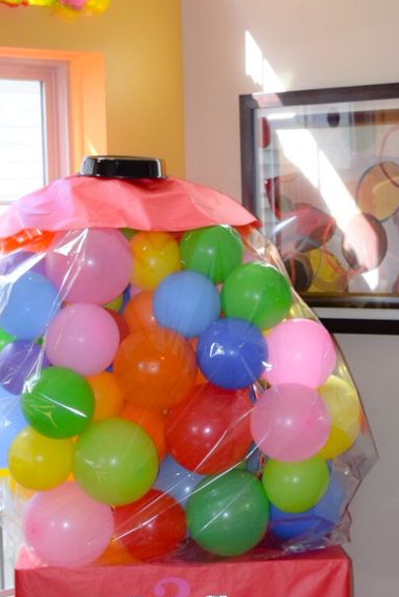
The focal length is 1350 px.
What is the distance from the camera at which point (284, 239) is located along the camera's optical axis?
138 inches

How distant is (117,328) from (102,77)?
96cm

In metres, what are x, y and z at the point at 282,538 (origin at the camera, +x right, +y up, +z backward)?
(0.18, -0.53, -2.94)

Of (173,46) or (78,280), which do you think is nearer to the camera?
(78,280)

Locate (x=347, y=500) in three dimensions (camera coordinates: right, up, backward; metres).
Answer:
(0.32, -0.44, -2.93)

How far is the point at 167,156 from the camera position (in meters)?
3.66

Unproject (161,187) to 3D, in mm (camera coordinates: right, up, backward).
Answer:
(-84, 242, -2943)

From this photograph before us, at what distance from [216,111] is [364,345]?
755mm

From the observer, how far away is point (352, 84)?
3.40 m

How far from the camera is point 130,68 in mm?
3546

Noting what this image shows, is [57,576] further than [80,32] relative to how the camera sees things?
No

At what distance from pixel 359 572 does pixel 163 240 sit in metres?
1.14

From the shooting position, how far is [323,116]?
3424mm

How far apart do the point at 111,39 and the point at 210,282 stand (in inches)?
38.0

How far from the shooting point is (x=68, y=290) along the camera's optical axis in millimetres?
2751

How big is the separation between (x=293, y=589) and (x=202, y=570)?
0.68 feet

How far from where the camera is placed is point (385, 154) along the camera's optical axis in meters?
3.33

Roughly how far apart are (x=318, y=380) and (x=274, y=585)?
1.56 ft

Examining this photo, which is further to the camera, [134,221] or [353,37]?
[353,37]

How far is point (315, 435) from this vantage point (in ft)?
9.04

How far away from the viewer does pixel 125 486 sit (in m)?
2.69
